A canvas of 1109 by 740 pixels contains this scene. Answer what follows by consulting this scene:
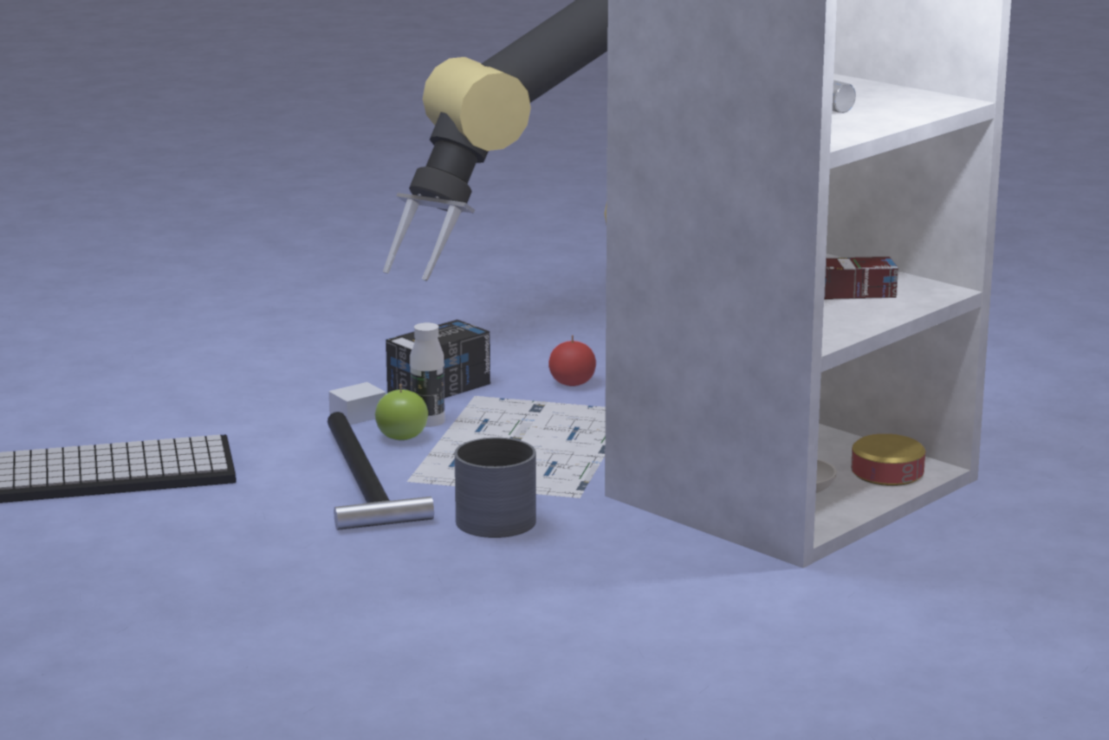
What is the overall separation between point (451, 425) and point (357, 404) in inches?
4.79

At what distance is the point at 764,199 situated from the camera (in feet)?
7.524

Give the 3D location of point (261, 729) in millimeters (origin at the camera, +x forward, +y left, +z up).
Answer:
(2055, 273, -334)

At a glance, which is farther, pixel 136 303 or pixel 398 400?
pixel 136 303

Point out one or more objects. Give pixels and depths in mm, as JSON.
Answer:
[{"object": "hammer", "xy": [371, 487], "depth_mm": 2533}, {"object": "mug", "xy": [495, 487], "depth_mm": 2439}]

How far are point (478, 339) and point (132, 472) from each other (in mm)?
518

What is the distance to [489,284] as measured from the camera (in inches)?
131.21

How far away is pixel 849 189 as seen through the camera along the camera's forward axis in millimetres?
2618

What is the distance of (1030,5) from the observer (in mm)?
5460

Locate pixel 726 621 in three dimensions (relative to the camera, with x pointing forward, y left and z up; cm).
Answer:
(226.4, -17.6, -25.8)

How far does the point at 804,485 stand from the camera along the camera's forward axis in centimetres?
235.4

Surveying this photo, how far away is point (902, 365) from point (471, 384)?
23.18 inches

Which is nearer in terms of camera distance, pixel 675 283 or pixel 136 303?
pixel 675 283

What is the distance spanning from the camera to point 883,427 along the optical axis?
2.673m

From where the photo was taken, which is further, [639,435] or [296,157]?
[296,157]

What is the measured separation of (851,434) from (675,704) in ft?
2.295

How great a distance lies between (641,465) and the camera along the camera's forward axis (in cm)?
251.7

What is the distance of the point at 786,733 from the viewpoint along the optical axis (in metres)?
2.046
